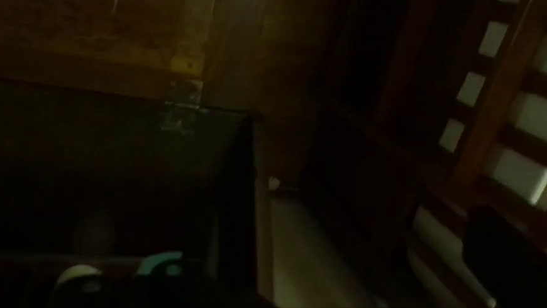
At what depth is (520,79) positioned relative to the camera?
84.6 centimetres

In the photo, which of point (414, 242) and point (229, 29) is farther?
point (414, 242)

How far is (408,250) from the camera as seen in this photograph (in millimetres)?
1127

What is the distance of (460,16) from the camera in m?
1.000

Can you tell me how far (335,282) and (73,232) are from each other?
0.811m

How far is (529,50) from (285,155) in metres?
0.804

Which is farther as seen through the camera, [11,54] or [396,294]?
[396,294]

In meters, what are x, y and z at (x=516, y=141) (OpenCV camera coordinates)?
(0.441, -0.022, 0.857)

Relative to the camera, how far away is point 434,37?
3.527 ft

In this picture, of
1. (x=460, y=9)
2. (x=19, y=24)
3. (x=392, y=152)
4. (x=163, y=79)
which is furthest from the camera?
(x=392, y=152)

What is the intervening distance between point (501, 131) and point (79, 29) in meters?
0.757

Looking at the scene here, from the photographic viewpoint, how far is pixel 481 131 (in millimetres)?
891

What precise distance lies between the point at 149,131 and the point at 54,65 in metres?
0.129

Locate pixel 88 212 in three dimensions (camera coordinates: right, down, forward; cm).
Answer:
(-23.5, 7.5, 57.8)

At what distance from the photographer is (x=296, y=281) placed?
3.984ft

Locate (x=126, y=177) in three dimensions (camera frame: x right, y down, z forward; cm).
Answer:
(-18.6, 3.0, 57.6)

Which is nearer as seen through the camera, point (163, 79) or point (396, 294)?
point (163, 79)

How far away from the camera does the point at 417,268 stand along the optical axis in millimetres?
1094

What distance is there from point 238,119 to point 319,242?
873 millimetres

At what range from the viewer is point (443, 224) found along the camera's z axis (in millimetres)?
1021

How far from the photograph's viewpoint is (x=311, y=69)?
1.384 metres

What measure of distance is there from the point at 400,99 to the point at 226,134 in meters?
0.690

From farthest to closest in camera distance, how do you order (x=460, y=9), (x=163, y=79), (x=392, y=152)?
(x=392, y=152)
(x=460, y=9)
(x=163, y=79)
